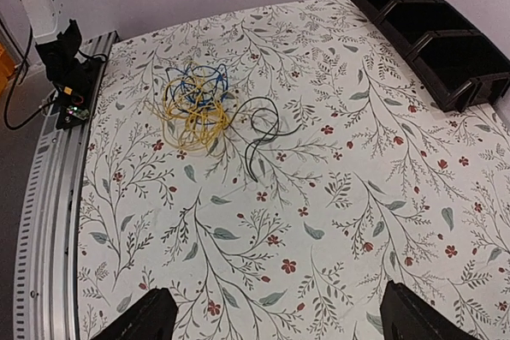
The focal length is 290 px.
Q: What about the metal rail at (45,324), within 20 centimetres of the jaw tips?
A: No.
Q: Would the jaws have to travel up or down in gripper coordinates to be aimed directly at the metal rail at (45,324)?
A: Down.
